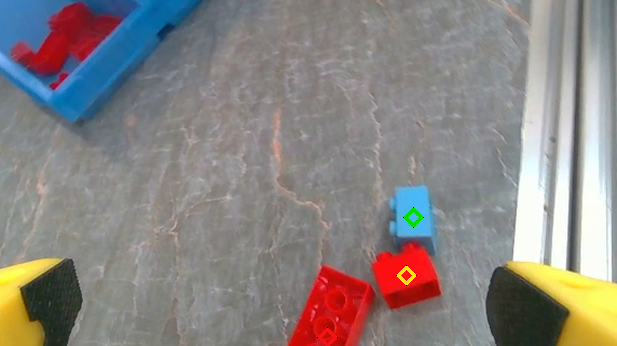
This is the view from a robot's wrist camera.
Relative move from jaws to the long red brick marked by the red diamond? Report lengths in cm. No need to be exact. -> right: 2 cm; down: 14 cm; forward: 9 cm
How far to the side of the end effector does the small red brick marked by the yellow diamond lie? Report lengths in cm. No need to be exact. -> right: 7 cm
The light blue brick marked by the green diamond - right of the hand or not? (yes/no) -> yes
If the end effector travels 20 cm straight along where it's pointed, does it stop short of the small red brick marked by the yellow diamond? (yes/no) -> no
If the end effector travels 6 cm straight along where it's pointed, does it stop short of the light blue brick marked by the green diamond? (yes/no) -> yes
